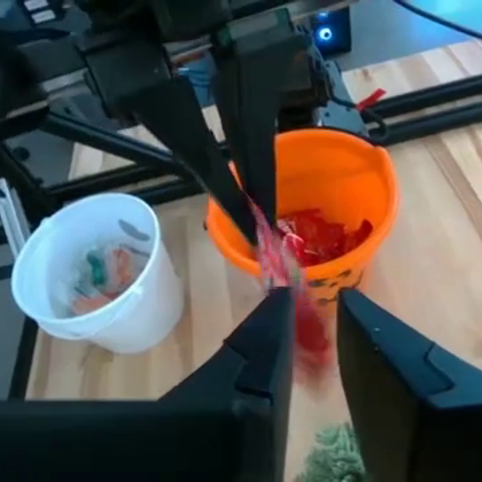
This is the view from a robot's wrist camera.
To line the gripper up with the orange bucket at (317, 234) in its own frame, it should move 2.4cm right and 9.6cm down.
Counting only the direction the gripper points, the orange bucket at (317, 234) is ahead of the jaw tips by 31.9cm.
